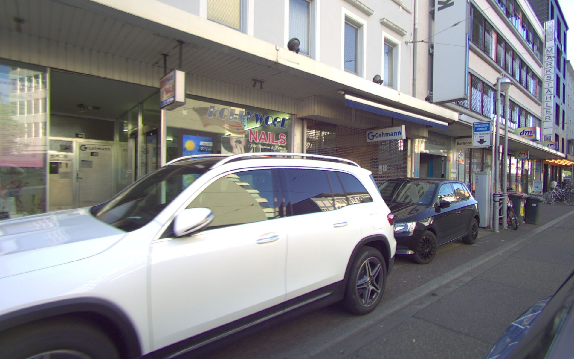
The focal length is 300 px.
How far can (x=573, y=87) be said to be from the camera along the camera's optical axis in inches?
1616

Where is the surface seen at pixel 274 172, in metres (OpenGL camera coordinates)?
(-0.08, 0.03, -2.68)

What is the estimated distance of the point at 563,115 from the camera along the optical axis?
3513 centimetres

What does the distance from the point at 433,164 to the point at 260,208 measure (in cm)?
1338

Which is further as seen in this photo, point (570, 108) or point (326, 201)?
point (570, 108)

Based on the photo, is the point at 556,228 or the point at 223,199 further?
the point at 556,228

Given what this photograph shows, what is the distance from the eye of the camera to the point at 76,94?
6.41m

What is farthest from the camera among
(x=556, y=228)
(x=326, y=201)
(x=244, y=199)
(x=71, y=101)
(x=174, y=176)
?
(x=556, y=228)

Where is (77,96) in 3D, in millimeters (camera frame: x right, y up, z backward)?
(-4574, 1706, -6609)

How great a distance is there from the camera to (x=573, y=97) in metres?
41.5

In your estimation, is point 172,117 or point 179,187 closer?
point 179,187

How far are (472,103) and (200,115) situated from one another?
15977mm

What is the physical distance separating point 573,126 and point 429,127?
45476 millimetres

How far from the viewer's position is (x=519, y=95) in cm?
2317

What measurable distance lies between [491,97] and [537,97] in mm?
13827

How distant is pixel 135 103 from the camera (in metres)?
7.44

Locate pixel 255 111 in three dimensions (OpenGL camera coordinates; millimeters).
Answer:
(-756, 1673, -8034)

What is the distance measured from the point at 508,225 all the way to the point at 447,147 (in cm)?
628

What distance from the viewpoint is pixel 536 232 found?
8.25 m

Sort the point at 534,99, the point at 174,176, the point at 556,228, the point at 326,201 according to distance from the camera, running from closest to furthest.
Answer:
the point at 174,176 < the point at 326,201 < the point at 556,228 < the point at 534,99

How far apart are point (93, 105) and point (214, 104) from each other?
3278 millimetres

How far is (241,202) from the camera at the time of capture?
335cm

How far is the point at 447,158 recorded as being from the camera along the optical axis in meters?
14.6
